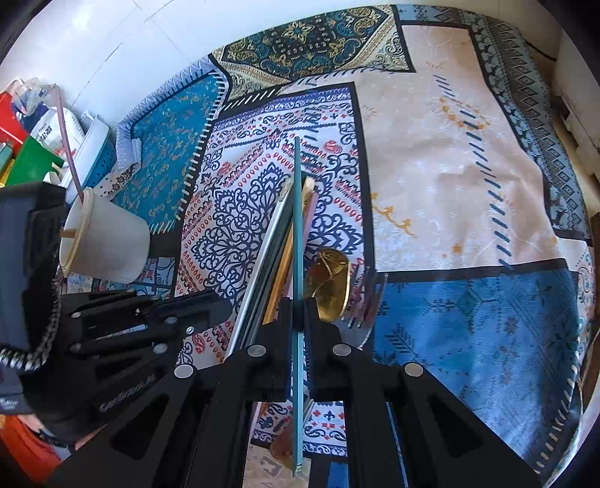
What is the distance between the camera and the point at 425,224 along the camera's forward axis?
0.452 feet

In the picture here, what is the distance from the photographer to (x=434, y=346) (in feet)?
0.38

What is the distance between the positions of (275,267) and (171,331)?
0.08 meters

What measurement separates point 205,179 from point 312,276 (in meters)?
0.16

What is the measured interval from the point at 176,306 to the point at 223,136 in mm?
193

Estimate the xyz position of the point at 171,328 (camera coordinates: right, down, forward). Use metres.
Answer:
(-0.067, 0.045, 0.111)

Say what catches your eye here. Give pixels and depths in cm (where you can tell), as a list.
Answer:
- wooden stick (68, 234)
- teal chopstick (297, 240): 13.0 cm
- clear plastic fork (365, 300)
- pink straw (66, 144)
- white paper cup (108, 240): 17.5 cm

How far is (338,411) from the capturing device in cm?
12.5

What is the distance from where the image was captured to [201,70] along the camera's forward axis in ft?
0.79

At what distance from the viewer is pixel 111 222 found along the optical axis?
179 mm

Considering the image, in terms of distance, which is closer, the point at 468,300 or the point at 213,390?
the point at 213,390

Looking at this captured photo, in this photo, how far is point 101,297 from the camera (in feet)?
0.40

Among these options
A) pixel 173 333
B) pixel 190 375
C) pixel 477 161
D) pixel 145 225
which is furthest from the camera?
pixel 145 225

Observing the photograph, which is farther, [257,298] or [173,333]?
[257,298]

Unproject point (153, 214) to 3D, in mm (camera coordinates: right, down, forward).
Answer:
(-169, -41, 241)

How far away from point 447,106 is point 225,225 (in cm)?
23.4

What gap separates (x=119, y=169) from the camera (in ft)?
0.89

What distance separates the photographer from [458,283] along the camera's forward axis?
0.12 meters
